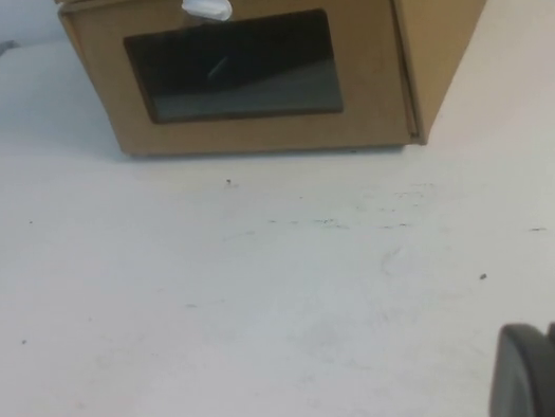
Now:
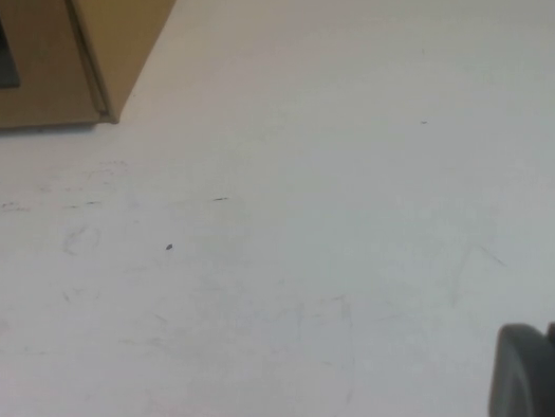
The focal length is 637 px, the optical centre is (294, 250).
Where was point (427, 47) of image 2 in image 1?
out of view
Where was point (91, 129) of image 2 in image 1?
[400, 150]
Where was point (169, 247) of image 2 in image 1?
[483, 276]
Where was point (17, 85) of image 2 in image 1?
[341, 110]
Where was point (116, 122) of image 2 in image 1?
[424, 143]
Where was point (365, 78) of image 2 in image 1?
out of view
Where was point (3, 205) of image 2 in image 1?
[325, 222]
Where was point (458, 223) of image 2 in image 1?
out of view
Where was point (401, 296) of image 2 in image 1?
out of view
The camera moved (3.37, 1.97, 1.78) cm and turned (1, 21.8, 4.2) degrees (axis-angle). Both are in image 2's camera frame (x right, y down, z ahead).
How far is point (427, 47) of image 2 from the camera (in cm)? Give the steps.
Same point in image 1: out of view, so can't triangulate
Estimated depth ≈ 50.4 cm
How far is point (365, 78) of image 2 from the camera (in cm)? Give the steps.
Same point in image 1: out of view, so can't triangulate
Estimated depth ≈ 47.3 cm
